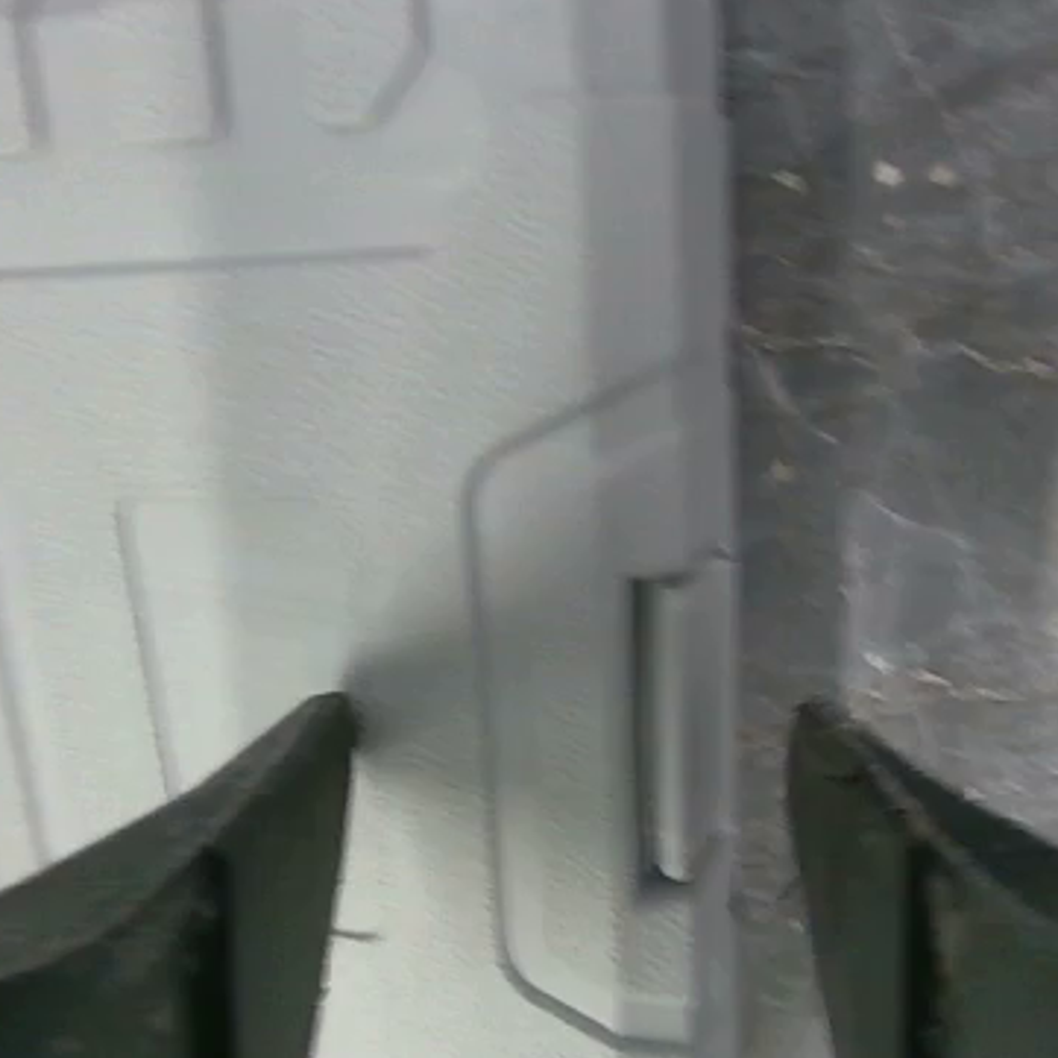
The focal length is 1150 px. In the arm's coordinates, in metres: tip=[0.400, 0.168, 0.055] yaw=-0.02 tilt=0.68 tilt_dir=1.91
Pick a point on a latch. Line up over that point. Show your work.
Latch: at (669, 716)
Spot straight below the gripper: (567, 723)
Offset right in the picture ≈ 0.015 m
Offset up in the picture ≈ 0.003 m
Picture right, in the arm's axes = (cos(yaw), sin(yaw)) = (cos(-0.02), sin(-0.02)) = (1.000, -0.020)
Picture up, in the arm's axes = (-sin(yaw), cos(yaw)) = (0.020, 1.000)
Move = offset right × picture right + offset up × picture up = 0.015 × (1.000, -0.020) + 0.003 × (0.020, 1.000) = (0.015, 0.003) m
Target = tip + move = (0.400, 0.168) + (0.015, 0.003) = (0.415, 0.171) m
Distance to move = √(0.015² + 0.003²) = 0.015 m
Lined up already (within 0.02 m)? 0.015 < 0.02, so yes
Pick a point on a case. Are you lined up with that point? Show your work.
Case: at (238, 379)
Spot straight below the gripper: (567, 723)
Offset right in the picture ≈ -0.039 m
Offset up in the picture ≈ 0.044 m
Picture right, in the arm's axes = (cos(yaw), sin(yaw)) = (cos(-0.02), sin(-0.02)) = (1.000, -0.020)
Picture up, in the arm's axes = (-sin(yaw), cos(yaw)) = (0.020, 1.000)
Move = offset right × picture right + offset up × picture up = -0.039 × (1.000, -0.020) + 0.044 × (0.020, 1.000) = (-0.038, 0.045) m
Target = tip + move = (0.400, 0.168) + (-0.038, 0.045) = (0.362, 0.213) m
Distance to move = √((-0.038)² + 0.045²) = 0.059 m
Lined up (within 0.02 m)? 0.059 ≥ 0.02, so no
